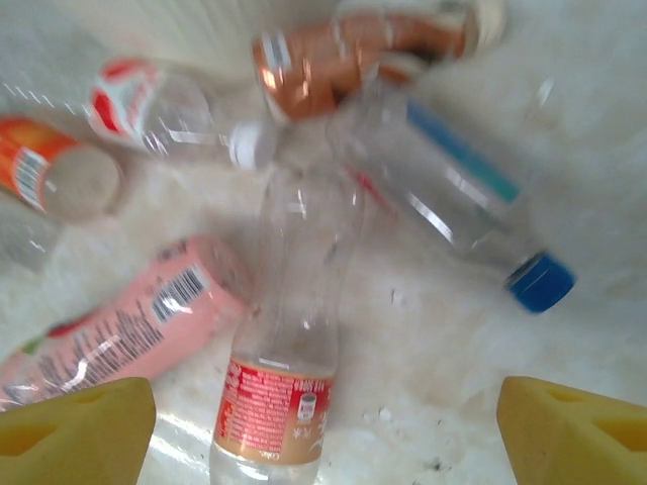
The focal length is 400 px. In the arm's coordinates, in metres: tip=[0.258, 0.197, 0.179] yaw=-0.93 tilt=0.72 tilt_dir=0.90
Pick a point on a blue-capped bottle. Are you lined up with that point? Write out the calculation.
Blue-capped bottle: at (455, 193)
Spot straight below the gripper: (383, 363)
Offset right in the image ≈ 0.049 m
Offset up in the image ≈ 0.096 m
Image right, in the arm's axes = (cos(yaw), sin(yaw)) = (cos(-0.93), sin(-0.93)) = (0.598, -0.802)
Image up, in the arm's axes = (-sin(yaw), cos(yaw)) = (0.802, 0.598)
Move = offset right * image right + offset up * image up = 0.049 * (0.598, -0.802) + 0.096 * (0.802, 0.598) = (0.106, 0.018) m
New position = tip + move = (0.258, 0.197) + (0.106, 0.018) = (0.364, 0.215) m
Length of the move = sqrt(0.106^2 + 0.018^2) = 0.108 m
Lined up (within 0.02 m)? 0.108 >= 0.02, so no
